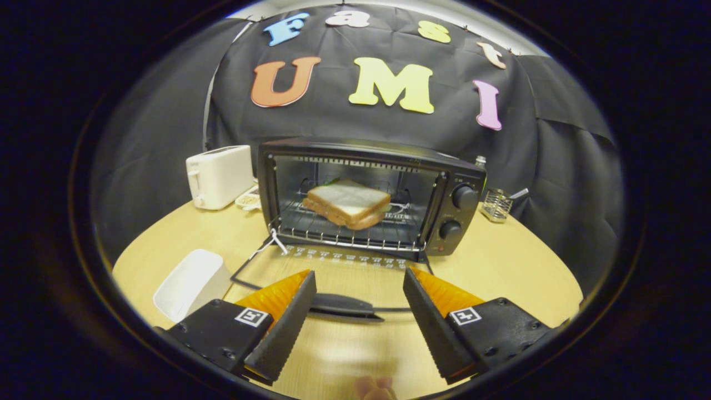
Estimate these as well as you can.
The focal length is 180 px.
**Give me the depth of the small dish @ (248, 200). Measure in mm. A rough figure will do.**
about 411 millimetres

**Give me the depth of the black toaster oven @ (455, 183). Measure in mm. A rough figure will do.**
about 208 millimetres

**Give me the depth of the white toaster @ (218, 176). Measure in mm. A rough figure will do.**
about 336 millimetres

